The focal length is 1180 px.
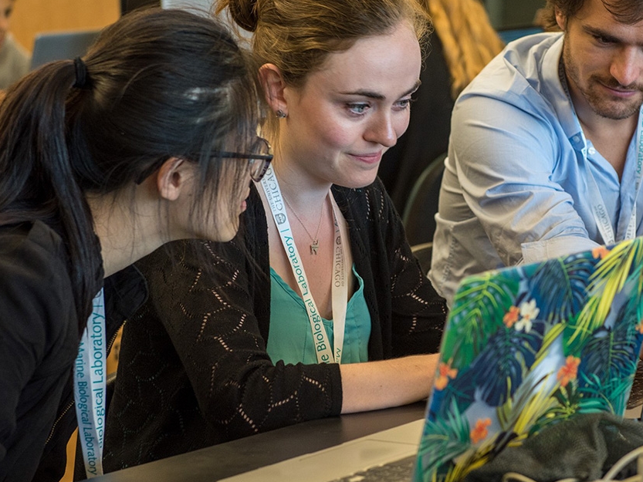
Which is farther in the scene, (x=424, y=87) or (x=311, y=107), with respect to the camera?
(x=424, y=87)

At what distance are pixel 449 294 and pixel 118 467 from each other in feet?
2.21

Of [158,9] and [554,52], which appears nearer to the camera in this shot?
[158,9]

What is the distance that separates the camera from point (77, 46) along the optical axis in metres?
3.78

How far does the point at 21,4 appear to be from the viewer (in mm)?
6150

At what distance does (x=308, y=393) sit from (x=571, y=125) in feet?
2.38

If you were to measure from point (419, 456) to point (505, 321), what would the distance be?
13 centimetres

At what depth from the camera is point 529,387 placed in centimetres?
100

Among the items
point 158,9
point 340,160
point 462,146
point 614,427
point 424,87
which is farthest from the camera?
point 424,87

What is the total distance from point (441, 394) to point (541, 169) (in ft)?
3.07

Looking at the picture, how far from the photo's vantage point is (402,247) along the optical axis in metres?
1.73

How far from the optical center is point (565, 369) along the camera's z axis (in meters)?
1.02

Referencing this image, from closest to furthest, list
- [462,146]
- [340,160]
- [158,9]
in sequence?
[158,9] < [340,160] < [462,146]

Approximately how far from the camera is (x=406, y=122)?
1.57m

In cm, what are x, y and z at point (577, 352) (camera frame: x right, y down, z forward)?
(22, 10, 102)

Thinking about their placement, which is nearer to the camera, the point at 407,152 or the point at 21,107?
the point at 21,107

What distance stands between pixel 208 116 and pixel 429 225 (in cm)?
134

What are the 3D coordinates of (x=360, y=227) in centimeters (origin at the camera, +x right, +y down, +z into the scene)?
(6, -2, 168)

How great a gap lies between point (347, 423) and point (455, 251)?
2.38 ft

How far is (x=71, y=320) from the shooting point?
117 cm

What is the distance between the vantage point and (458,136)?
6.12 ft

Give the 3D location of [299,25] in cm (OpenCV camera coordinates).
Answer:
(-3, -29, 157)

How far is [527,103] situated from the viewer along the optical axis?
5.95 feet
